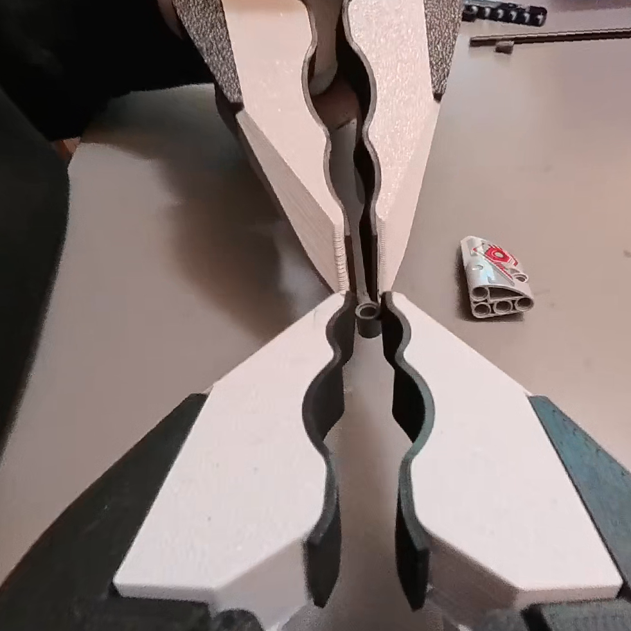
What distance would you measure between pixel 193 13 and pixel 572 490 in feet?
0.52

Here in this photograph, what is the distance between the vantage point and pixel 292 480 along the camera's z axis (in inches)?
3.02

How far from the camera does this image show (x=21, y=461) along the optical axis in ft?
0.62

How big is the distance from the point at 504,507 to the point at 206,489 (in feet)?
0.14

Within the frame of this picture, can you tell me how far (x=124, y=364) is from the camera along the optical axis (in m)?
0.21

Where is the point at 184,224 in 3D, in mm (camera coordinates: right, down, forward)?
(-59, -41, 250)

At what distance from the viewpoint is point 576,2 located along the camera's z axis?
1.055 feet

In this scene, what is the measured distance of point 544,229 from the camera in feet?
0.72

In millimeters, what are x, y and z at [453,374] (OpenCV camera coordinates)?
(27, 12, 97)

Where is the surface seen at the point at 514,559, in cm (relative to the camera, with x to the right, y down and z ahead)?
(2.6, 3.2, 6.3)

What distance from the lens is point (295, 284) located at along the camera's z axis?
22.1cm

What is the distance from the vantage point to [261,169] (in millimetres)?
159

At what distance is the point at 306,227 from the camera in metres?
0.16

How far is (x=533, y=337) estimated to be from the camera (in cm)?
19.0
